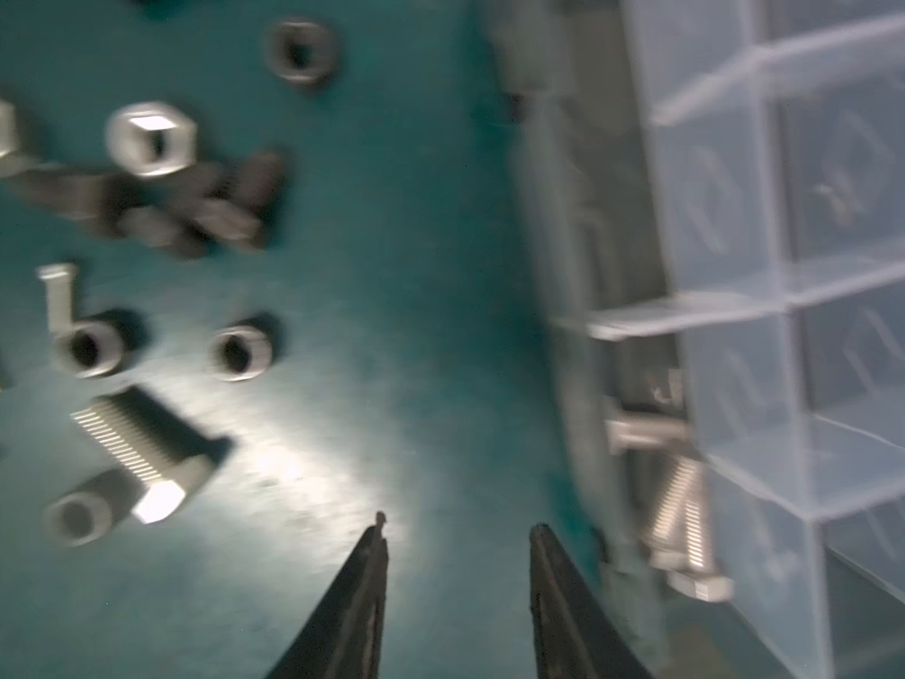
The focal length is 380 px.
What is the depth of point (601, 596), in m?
0.190
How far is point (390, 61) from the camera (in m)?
0.156
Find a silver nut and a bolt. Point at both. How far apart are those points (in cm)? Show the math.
Silver nut: at (149, 131), depth ≈ 14.3 cm
Bolt: at (171, 477), depth ≈ 14.5 cm
Difference across the image ≈ 12.3 cm
Depth difference = 14.5 - 14.3 = 0.2 cm
Straight-line distance = √(difference across the image² + depth difference²) = √(12.3² + 0.2²) = 12.3 cm
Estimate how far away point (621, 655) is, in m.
0.059
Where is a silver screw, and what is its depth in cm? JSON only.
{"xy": [58, 276], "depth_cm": 14.8}
